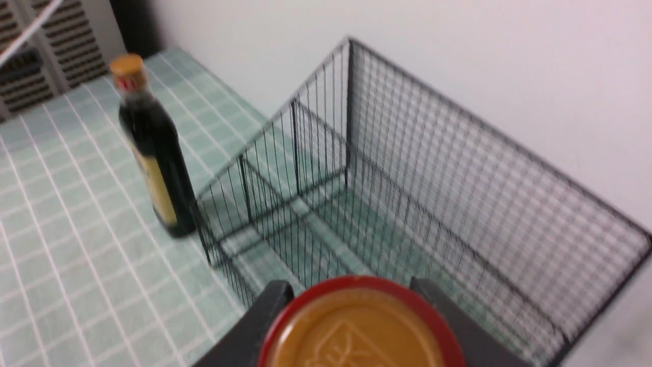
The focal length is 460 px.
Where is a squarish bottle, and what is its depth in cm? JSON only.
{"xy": [145, 121], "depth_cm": 50.1}
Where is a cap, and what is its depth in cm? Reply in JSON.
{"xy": [130, 77], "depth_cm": 46.9}
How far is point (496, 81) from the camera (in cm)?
41.8
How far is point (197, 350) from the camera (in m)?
0.535
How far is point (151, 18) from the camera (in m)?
1.084
